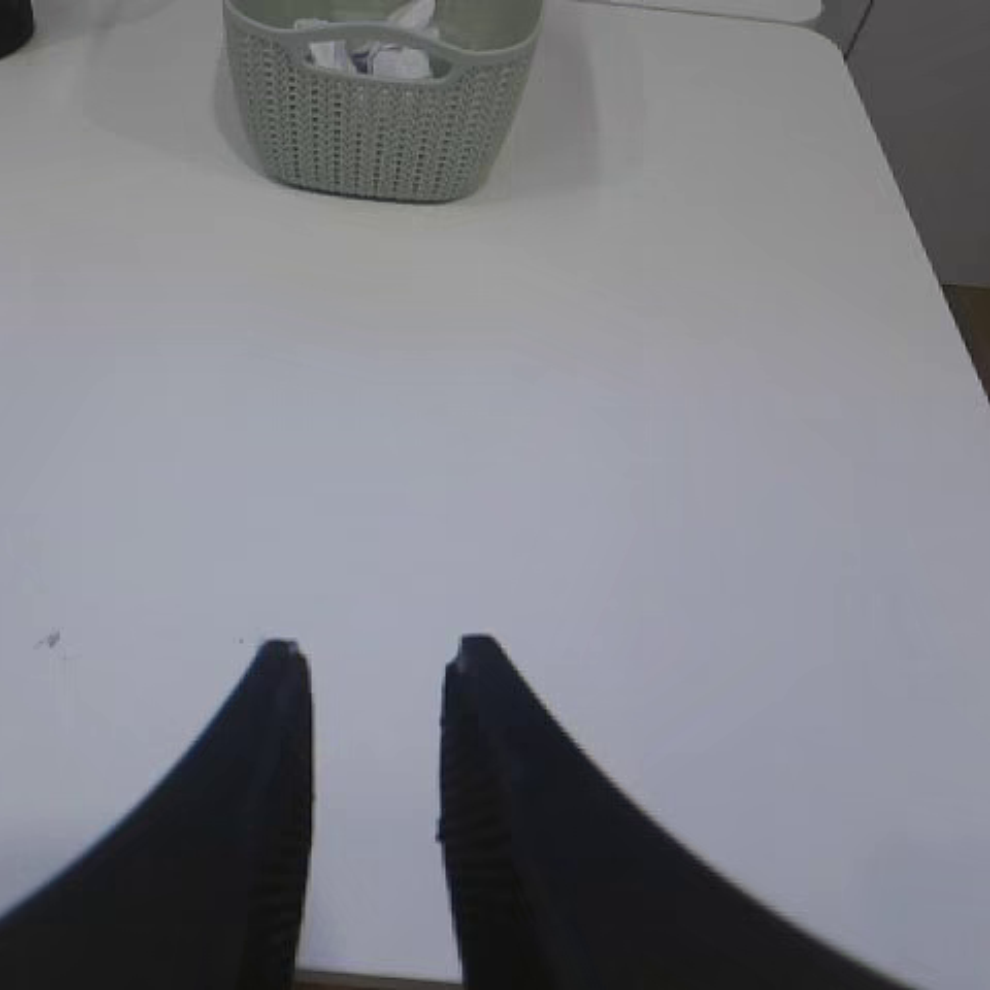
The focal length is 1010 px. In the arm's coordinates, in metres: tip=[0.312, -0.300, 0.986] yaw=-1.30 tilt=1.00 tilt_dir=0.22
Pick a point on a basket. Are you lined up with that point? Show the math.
Basket: at (331, 133)
Going straight down, the gripper lands at: (303, 935)
Gap right in the image ≈ 0.003 m
Gap up in the image ≈ 0.347 m
Image right, in the arm's axes = (cos(yaw), sin(yaw)) = (cos(-1.30), sin(-1.30)) = (0.267, -0.964)
Image up, in the arm's axes = (-sin(yaw), cos(yaw)) = (0.964, 0.267)
Move = gap right · image right + gap up · image up = 0.003 · (0.267, -0.964) + 0.347 · (0.964, 0.267) = (0.335, 0.090) m
Goal = tip + move = (0.312, -0.300) + (0.335, 0.090) = (0.647, -0.210) m
Length of the move = √(0.335² + 0.090²) = 0.347 m
Lined up (within 0.02 m)? 0.347 ≥ 0.02, so no
